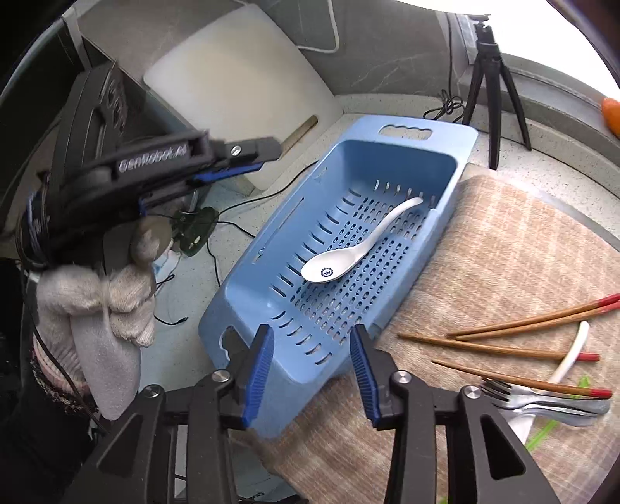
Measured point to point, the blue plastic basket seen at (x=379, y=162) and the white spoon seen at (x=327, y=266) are 15.2 cm apart.
